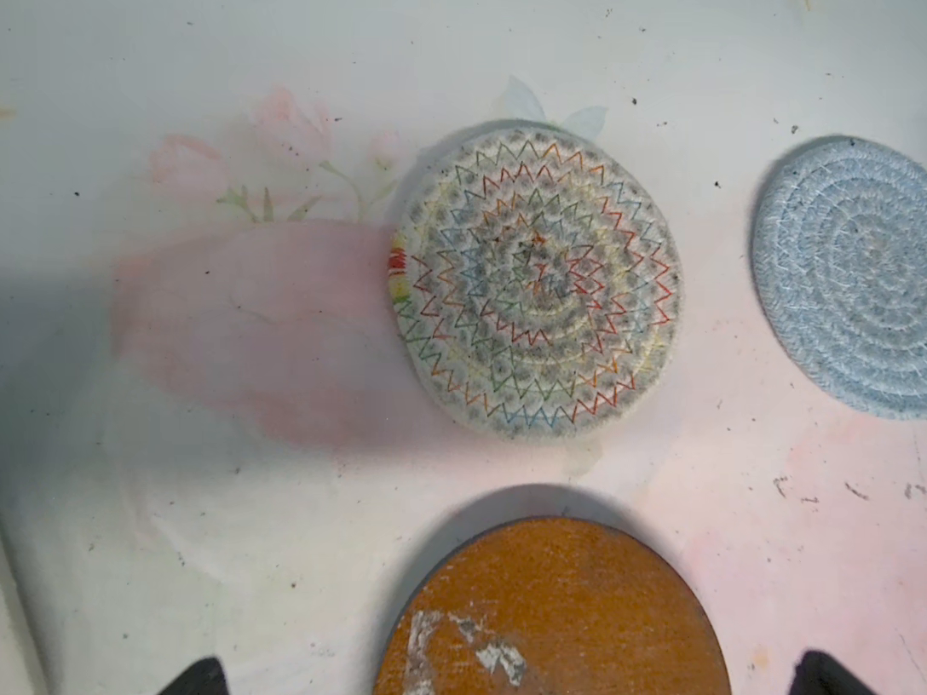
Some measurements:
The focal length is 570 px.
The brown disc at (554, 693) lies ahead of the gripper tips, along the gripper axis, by 0.048 meters.
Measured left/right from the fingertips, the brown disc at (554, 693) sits 0.015 meters to the right.
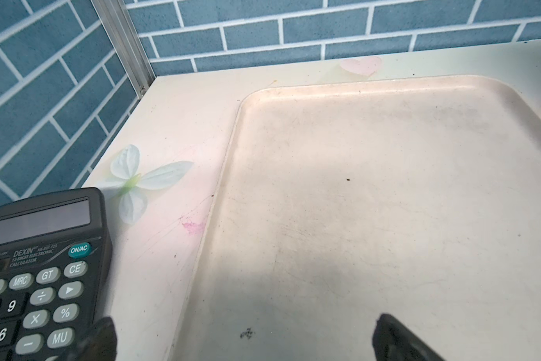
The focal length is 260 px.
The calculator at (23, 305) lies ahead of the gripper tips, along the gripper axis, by 0.067 meters.
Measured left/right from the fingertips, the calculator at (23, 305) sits 0.153 meters to the left.
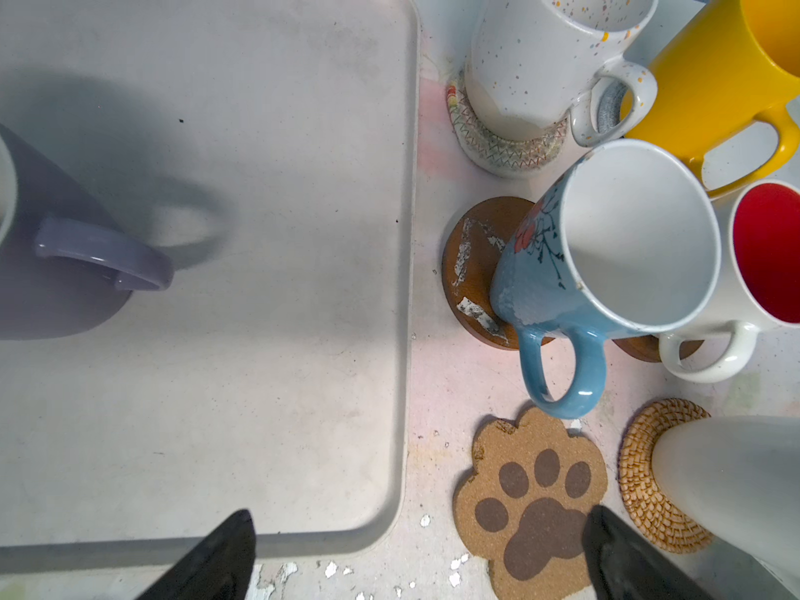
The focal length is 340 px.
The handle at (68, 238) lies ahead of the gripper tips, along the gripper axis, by 0.079 meters.
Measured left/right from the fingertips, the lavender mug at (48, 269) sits 0.153 meters to the left.
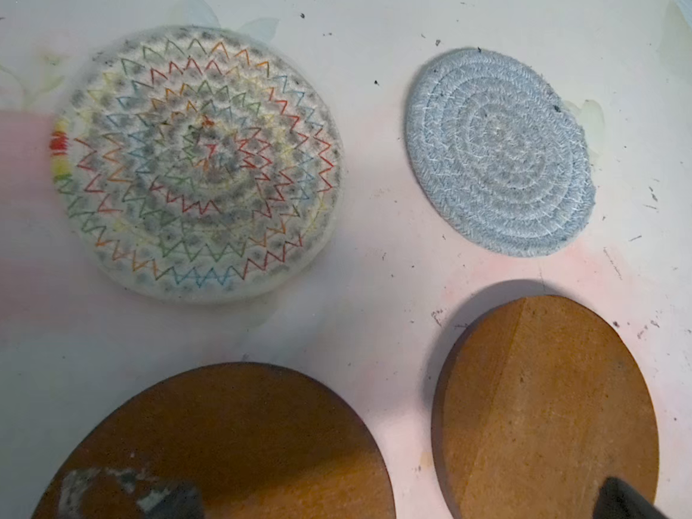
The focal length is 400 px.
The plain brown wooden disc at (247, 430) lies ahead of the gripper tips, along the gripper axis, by 0.037 meters.
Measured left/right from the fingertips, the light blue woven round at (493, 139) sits 0.051 meters to the right.
